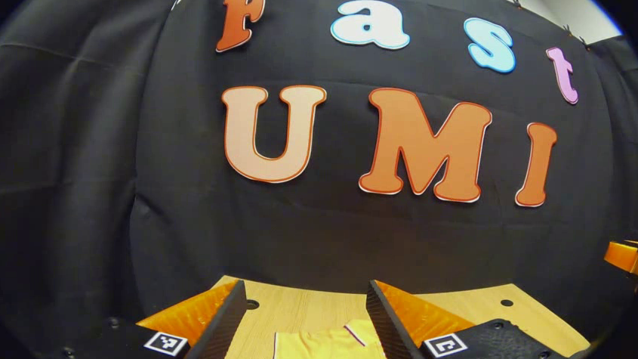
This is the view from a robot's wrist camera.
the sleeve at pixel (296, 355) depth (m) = 0.393
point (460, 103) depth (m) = 0.596
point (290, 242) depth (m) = 0.736
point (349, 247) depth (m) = 0.712
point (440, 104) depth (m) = 0.608
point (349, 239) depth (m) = 0.708
